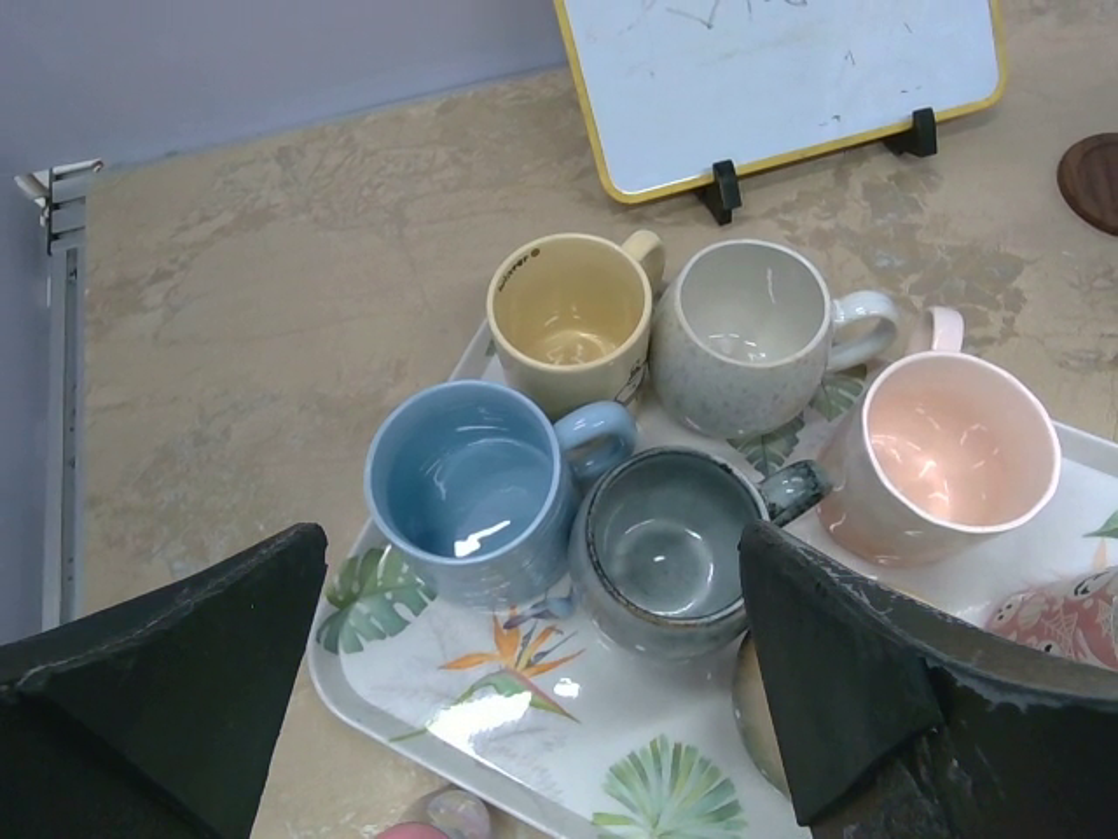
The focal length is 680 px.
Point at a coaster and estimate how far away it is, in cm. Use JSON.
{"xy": [1089, 166], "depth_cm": 46.9}
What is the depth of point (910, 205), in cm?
46.9
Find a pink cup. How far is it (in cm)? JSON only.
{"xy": [945, 462], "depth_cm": 35.5}
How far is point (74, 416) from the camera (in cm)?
44.3
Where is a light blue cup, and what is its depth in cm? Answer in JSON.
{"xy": [472, 476], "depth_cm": 37.9}
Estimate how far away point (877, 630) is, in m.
0.087
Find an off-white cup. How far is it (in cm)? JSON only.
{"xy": [568, 306], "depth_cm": 38.1}
